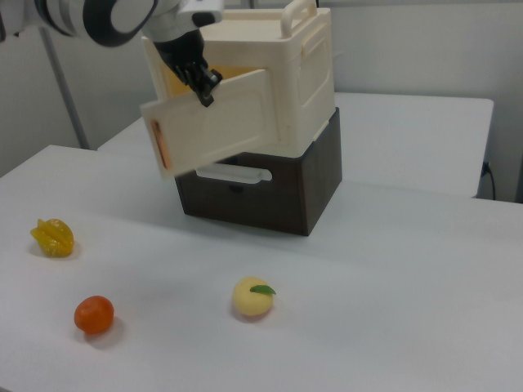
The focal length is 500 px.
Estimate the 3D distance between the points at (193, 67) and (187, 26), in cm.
8.9
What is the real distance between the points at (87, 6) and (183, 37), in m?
0.18
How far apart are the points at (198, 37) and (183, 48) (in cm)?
3.1
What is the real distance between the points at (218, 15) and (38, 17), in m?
0.24
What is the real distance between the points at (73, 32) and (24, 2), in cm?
7.6
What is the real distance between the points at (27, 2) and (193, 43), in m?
0.23
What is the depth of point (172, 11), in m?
0.69
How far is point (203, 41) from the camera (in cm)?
78.2
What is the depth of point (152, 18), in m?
0.69
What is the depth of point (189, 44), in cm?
75.5
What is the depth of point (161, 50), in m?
0.76
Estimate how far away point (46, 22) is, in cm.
66.4
